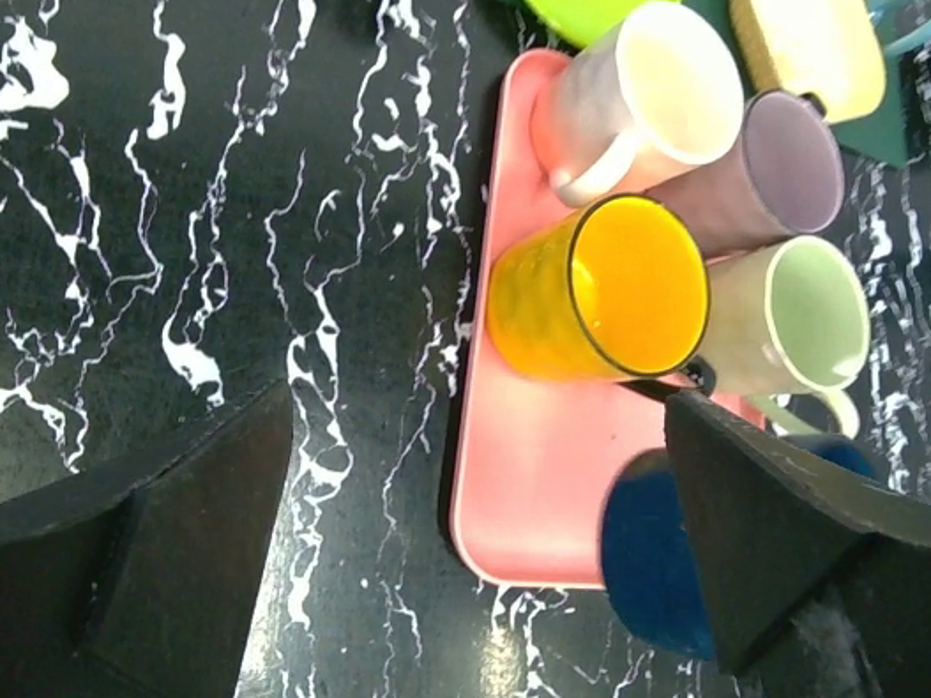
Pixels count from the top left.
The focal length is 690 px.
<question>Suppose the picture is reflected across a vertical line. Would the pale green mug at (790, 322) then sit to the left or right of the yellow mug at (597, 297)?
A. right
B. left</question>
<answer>B. left</answer>
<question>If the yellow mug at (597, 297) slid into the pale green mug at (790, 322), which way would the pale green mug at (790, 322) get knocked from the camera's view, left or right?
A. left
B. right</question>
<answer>B. right</answer>
